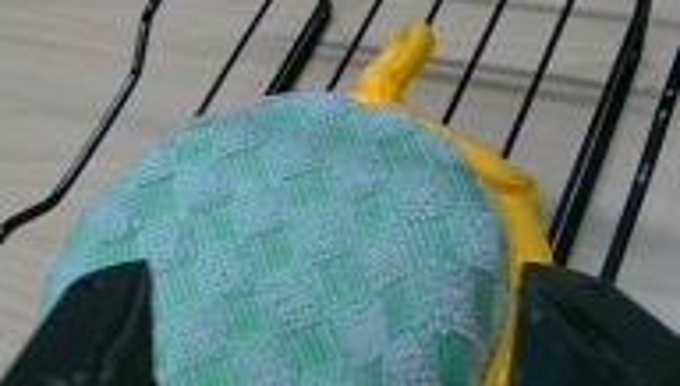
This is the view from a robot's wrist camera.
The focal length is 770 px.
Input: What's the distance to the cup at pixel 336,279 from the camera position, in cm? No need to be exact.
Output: I'd need a view that shows the cup, and this one doesn't.
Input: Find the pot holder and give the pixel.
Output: 299,380
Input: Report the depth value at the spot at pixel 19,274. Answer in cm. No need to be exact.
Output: About 25 centimetres
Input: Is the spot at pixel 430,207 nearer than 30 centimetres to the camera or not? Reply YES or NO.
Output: YES
